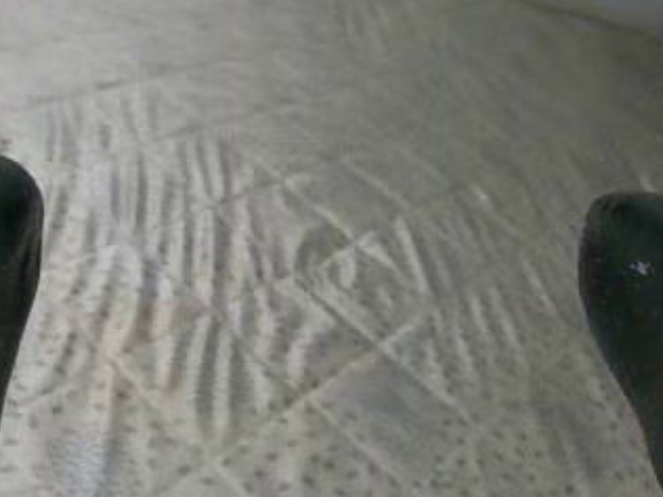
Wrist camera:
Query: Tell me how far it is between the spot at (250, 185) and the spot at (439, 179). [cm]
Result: About 23.0 cm.
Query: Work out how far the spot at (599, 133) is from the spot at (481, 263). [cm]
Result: I get 43.0 cm.
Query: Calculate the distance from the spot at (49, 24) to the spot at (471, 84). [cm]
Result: Straight line: 54.7 cm.
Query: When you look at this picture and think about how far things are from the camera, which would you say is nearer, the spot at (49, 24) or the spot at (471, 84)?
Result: The spot at (49, 24), I think.
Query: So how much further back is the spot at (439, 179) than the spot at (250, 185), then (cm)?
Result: About 13.5 cm further away.
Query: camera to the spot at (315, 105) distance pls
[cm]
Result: About 92.5 cm from the camera.
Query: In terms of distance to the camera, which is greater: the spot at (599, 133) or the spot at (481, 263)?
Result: The spot at (599, 133) is deeper.
